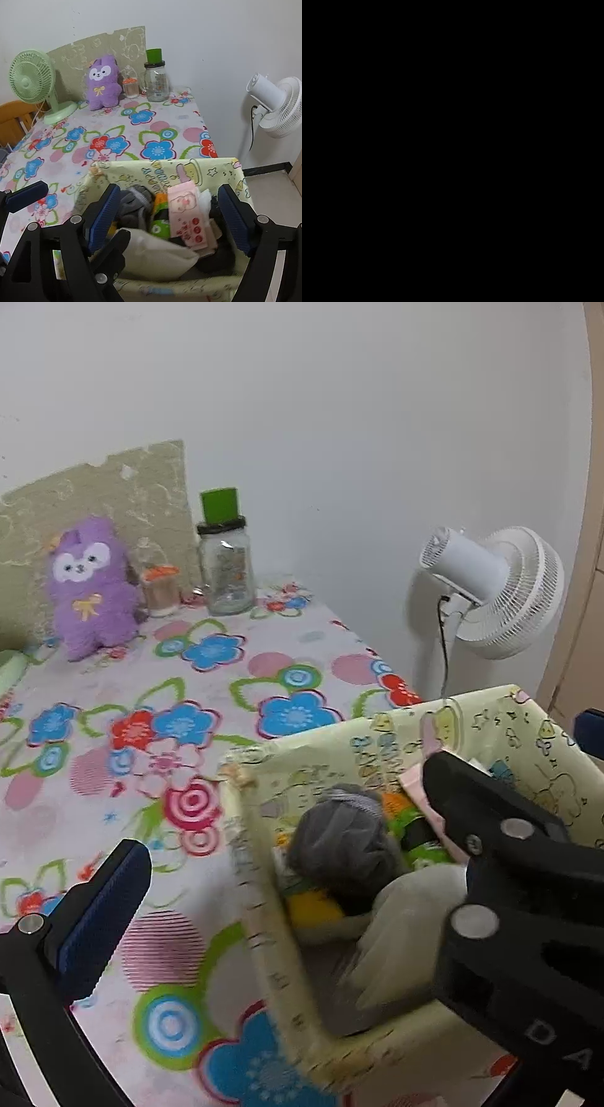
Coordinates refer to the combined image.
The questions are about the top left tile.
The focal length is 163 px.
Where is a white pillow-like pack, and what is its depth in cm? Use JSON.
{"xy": [157, 256], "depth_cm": 12.3}
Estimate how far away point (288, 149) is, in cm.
96.5
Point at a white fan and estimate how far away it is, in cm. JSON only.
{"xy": [279, 106], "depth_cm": 51.9}
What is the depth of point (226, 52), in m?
0.58
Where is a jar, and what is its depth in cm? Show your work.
Location: (156, 82)
Edge pixels: (143, 77), (166, 73)
Size in pixels = sqrt((166 - 143)**2 + (77 - 73)**2) = 23 px
Real size ~ 7.7 cm
Depth = focal length * real size / size in pixels = 163 * 7.7 / 23 = 54.6 cm
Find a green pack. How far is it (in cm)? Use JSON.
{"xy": [161, 224], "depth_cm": 17.7}
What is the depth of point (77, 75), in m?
0.60
